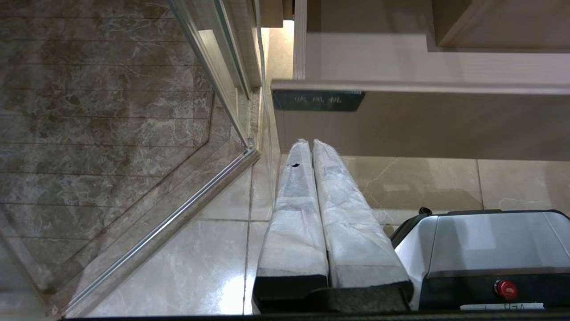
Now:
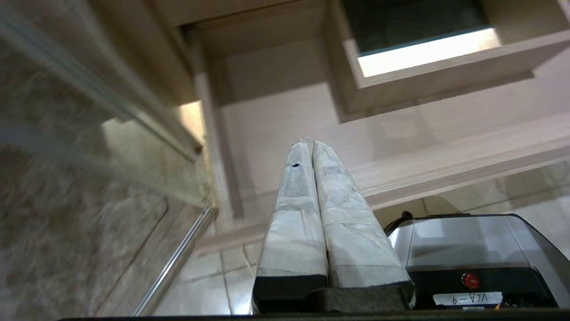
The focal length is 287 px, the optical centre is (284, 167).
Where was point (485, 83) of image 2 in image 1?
out of view
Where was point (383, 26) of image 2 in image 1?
out of view
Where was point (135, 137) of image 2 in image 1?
[214, 25]
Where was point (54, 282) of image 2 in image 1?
[80, 181]
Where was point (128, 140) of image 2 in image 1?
[210, 22]
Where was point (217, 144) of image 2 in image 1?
[304, 51]
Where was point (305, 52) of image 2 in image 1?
out of view
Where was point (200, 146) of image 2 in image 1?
[258, 85]
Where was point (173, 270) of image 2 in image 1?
[198, 204]
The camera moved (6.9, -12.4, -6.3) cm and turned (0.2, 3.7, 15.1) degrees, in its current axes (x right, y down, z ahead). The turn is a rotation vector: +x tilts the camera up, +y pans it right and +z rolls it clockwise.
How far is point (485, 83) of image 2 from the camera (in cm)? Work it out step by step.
In image 1: out of view, so can't triangulate
Depth ≈ 61.0 cm
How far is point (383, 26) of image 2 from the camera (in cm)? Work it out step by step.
In image 1: out of view, so can't triangulate
Depth ≈ 69.5 cm
